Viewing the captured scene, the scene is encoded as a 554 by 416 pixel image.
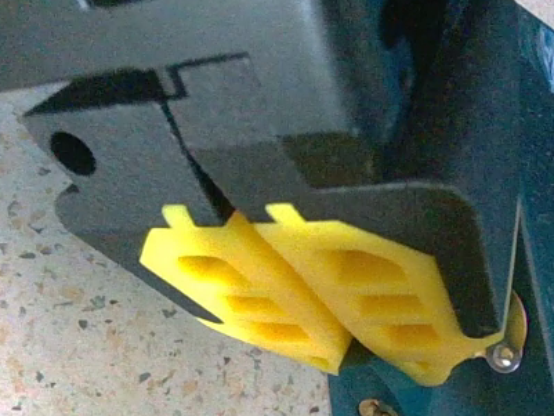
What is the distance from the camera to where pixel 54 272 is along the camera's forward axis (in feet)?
0.42

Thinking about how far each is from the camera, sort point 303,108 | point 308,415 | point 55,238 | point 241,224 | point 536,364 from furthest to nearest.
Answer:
point 308,415, point 55,238, point 536,364, point 241,224, point 303,108

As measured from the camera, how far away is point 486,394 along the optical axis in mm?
114

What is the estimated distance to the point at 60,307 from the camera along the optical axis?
12.6 centimetres

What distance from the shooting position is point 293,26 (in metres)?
0.04

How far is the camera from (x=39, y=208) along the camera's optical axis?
0.13 metres

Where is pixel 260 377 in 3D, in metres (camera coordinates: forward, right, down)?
(0.149, -0.005, 0.047)

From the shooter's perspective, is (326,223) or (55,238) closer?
(326,223)

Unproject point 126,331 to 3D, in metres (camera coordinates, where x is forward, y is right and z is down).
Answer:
(0.132, -0.036, 0.030)

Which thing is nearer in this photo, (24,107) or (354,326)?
(354,326)

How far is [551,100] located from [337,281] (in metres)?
0.11

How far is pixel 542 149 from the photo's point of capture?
13.0 cm

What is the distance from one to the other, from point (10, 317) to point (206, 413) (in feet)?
0.17

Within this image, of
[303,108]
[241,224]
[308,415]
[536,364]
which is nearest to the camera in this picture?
[303,108]

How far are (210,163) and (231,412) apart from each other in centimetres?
10.5

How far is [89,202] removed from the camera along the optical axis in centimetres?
7.0

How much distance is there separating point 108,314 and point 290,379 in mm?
55

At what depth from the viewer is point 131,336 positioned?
0.13 m

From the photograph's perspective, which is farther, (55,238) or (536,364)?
(55,238)

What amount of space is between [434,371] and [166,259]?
50mm

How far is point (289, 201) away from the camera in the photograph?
55 millimetres

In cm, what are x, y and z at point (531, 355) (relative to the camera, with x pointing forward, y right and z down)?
(10.7, 5.4, 3.1)

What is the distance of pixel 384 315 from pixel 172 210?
3.3 cm
